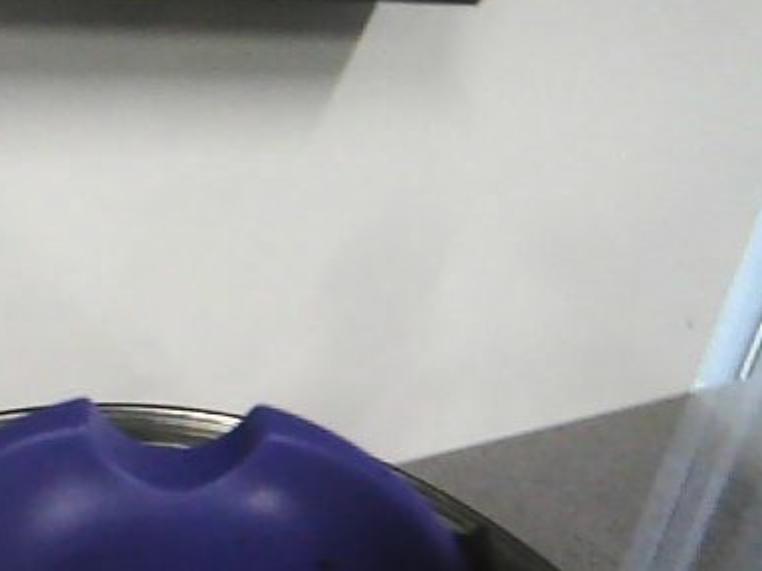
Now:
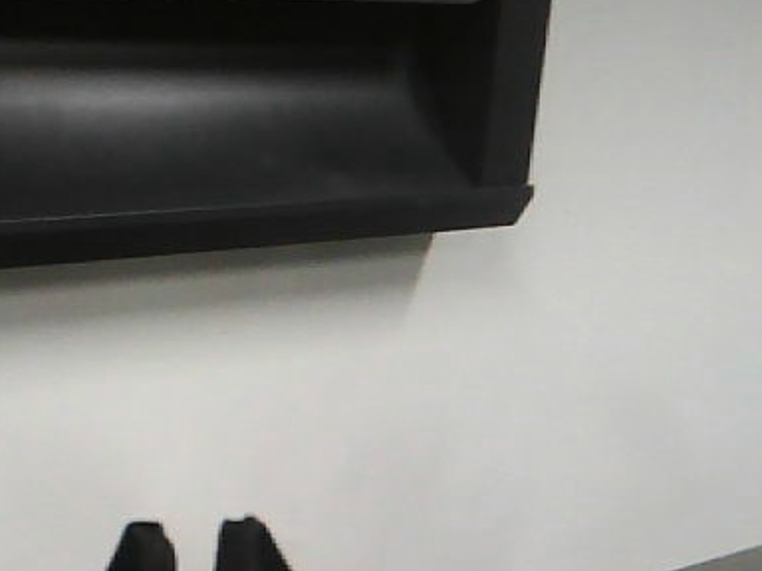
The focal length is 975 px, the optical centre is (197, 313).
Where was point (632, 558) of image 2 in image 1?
[523, 408]
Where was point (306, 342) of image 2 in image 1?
[200, 134]
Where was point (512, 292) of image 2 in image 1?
[451, 98]
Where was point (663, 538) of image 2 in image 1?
[559, 389]
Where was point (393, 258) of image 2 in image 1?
[320, 39]
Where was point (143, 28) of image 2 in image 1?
out of view
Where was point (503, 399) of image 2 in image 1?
[420, 226]
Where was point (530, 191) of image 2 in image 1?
out of view
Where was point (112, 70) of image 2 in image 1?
out of view
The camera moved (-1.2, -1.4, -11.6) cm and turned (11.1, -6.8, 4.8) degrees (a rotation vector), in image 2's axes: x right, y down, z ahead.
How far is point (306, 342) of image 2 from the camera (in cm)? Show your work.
Match in image 1: (200, 134)
Lens distortion: small
With the camera's turn undone = (200, 134) rotated by (-11.1, 6.8, -4.8) degrees = (309, 320)
Shift in y = 320 - 342 = -22 px
Pixels from centre = 320 - 313 = 7 px
Depth = (focal length · move down - pixels from centre · move ahead) / shift = (975 · (-1.4) - 7 · (-11.6)) / (-22) = (-1365 - (-81.2)) / (-22) = -1283.8 / (-22) = 58.4 cm
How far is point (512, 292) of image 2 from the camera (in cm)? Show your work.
Match in image 1: (451, 98)
Lens distortion: small
With the camera's turn undone = (451, 98) rotated by (-11.1, 6.8, -4.8) degrees = (559, 260)
Shift in x = 559 - 512 = 47 px
Pixels from centre = 559 - 197 = 362 px
Depth = (focal length · move right - pixels from centre · move ahead) / shift = (975 · (-1.2) - 362 · (-11.6)) / 47 = (-1170 - (-4199.2)) / 47 = 3029.2 / 47 = 64.5 cm
